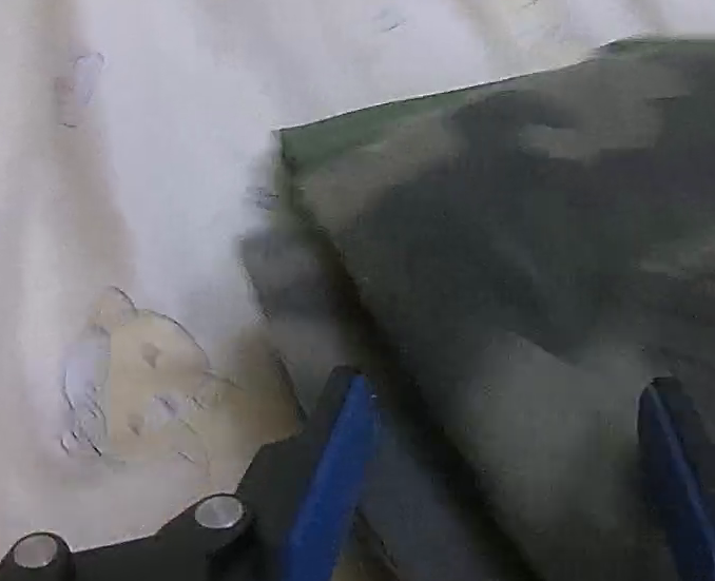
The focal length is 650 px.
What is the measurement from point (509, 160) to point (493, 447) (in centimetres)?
6.9

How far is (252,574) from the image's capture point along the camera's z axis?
0.249 ft

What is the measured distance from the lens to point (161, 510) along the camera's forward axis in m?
0.193

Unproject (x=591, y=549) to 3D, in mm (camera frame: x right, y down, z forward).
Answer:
(45, 55, 120)

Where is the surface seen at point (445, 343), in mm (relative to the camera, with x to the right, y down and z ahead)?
(18, 11, 135)

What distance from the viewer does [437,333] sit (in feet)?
0.445

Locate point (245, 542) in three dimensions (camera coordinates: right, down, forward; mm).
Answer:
(-16, 33, 79)

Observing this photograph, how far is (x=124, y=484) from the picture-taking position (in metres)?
0.196

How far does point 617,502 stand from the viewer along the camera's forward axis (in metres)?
0.122

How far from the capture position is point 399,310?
0.456 feet

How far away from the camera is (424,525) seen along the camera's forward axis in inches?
5.32

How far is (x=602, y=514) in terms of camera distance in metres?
0.122

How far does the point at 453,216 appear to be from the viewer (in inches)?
5.72
